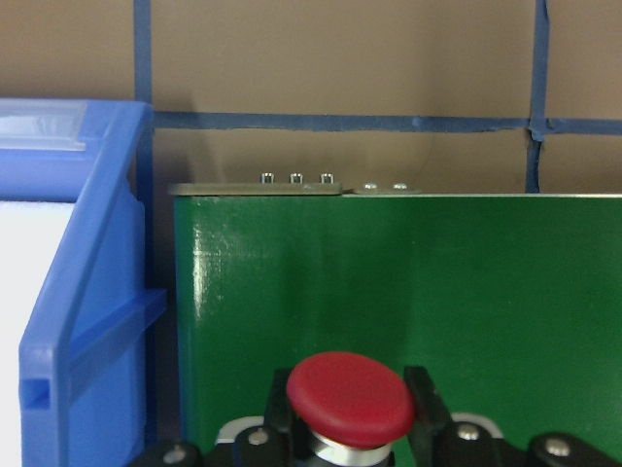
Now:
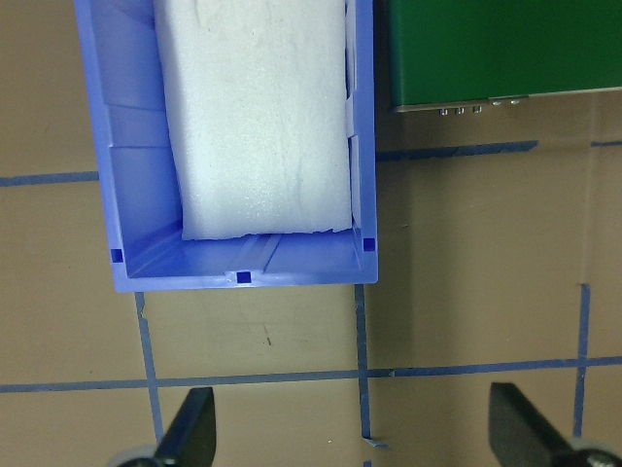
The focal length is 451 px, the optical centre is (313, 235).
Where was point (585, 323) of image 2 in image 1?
out of view
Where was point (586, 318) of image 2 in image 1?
out of view
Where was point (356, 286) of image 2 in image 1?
out of view
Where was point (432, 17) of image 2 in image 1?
[248, 369]
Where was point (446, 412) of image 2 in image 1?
out of view
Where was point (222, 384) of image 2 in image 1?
out of view
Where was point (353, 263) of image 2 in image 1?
out of view
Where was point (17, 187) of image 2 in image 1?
out of view
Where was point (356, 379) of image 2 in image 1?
out of view
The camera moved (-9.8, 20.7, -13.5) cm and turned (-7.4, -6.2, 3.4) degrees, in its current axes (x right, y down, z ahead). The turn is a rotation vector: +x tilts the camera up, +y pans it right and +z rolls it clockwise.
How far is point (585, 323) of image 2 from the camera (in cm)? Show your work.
Same point in image 1: out of view, so can't triangulate
Depth by eye ≈ 48.1 cm
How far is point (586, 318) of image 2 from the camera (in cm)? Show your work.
Same point in image 1: out of view, so can't triangulate
Depth by eye ≈ 48.0 cm
